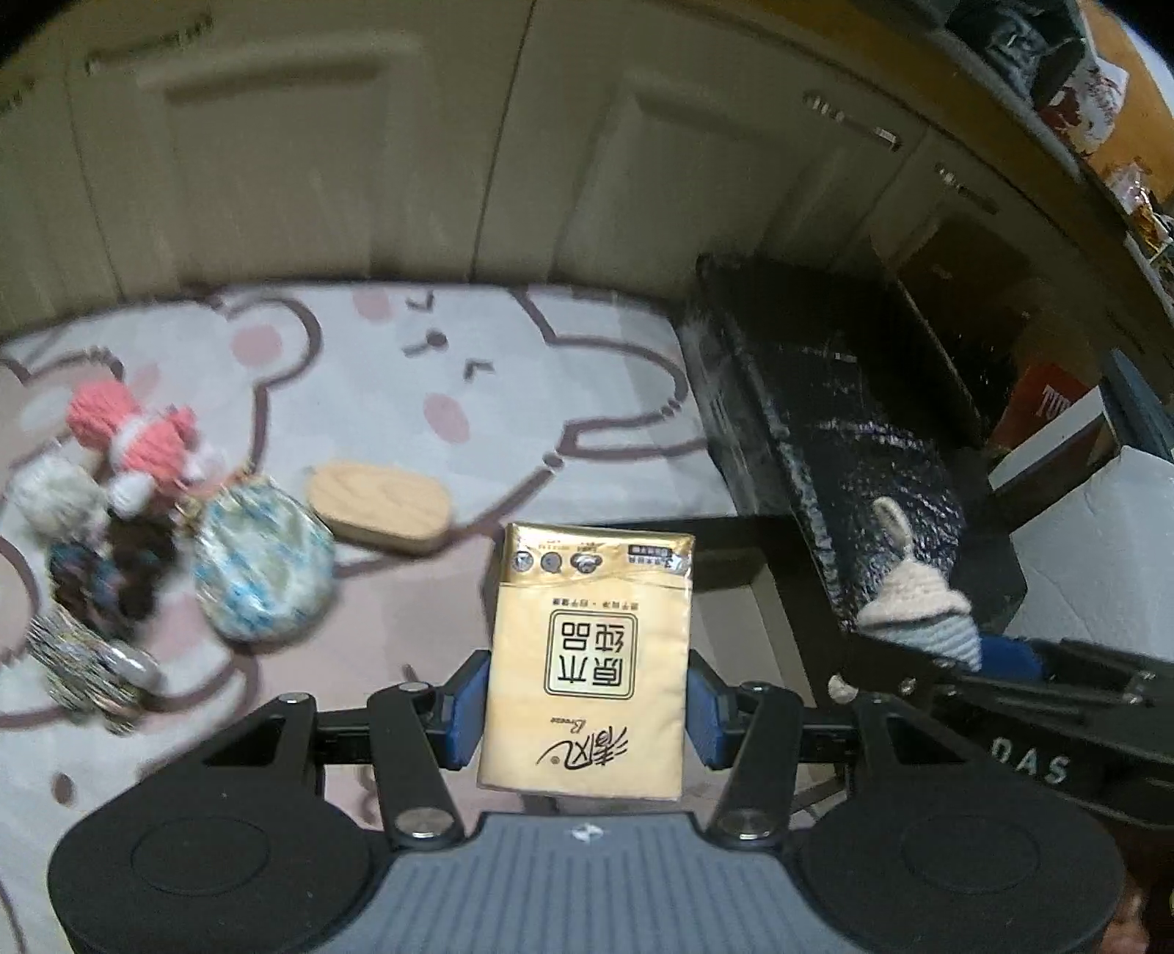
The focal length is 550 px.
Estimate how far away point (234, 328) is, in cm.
34.2
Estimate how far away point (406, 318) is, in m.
0.386
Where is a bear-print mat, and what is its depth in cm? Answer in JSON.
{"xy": [478, 410], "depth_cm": 36.7}
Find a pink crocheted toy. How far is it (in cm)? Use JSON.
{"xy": [139, 439], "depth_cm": 24.4}
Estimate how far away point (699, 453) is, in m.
0.403
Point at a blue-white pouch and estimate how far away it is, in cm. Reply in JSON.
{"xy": [261, 573], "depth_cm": 25.9}
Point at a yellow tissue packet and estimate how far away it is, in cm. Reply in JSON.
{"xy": [587, 660], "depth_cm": 12.7}
